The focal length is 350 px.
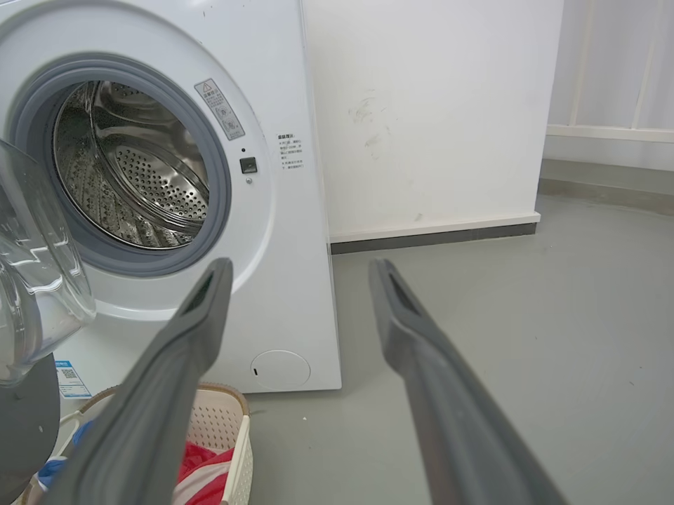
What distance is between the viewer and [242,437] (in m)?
0.460

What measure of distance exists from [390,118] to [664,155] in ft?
3.905

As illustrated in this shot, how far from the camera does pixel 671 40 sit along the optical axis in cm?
125.1

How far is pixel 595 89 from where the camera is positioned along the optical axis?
4.475 ft

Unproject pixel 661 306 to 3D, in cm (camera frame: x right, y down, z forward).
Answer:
(75.3, 12.5, 87.6)

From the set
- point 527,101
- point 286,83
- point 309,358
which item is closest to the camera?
point 286,83

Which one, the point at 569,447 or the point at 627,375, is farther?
the point at 627,375

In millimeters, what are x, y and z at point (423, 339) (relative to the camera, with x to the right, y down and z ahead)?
(19, 20, 83)

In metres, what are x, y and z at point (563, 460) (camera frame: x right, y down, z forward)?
(0.359, 0.332, 0.586)

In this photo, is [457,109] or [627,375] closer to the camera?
[627,375]

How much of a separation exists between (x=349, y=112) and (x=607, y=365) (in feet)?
2.789

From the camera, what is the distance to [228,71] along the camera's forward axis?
410 mm

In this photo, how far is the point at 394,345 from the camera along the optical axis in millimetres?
91

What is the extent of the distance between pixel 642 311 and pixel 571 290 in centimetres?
14.5

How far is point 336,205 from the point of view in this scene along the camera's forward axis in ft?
3.718

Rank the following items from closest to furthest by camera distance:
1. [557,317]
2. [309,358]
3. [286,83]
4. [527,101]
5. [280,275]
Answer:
[286,83] → [280,275] → [309,358] → [557,317] → [527,101]

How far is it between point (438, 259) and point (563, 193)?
707 mm

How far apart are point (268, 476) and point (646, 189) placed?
1542 millimetres

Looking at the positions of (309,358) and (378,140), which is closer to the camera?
(309,358)

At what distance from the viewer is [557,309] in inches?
35.32

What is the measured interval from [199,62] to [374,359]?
0.664 meters

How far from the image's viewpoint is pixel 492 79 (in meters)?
0.982

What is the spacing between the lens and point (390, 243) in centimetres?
120.9
